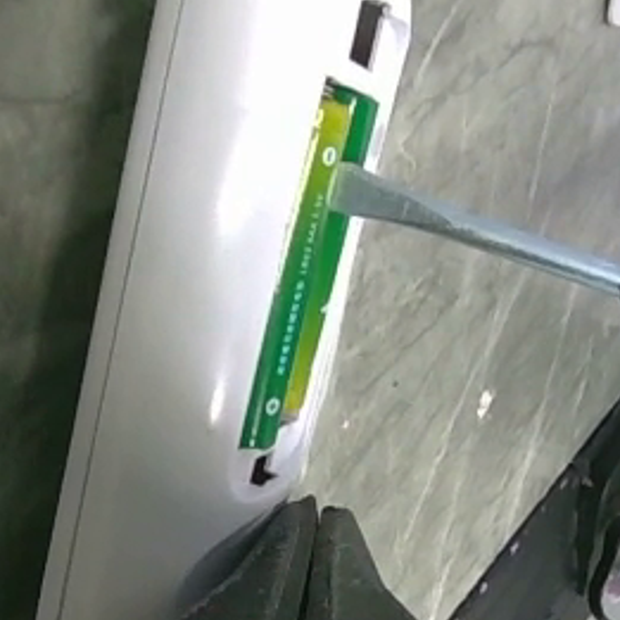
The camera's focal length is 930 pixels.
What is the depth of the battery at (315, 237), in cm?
11.6
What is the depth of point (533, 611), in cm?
35.3
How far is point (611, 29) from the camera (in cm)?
23.2
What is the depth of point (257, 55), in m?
0.100
